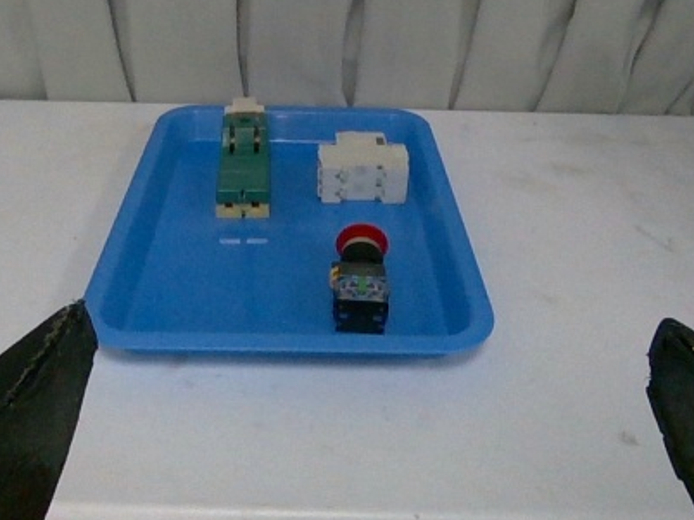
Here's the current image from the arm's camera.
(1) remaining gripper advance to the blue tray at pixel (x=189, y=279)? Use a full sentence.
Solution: The remaining forward travel before the fingers are even with the blue tray is 12.8 inches.
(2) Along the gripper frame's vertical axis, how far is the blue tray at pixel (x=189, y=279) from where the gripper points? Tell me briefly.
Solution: It's 10.2 inches down in the gripper's frame.
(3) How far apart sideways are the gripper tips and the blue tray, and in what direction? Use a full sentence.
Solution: Measured left/right from the fingertips, the blue tray sits 3.5 inches to the left.
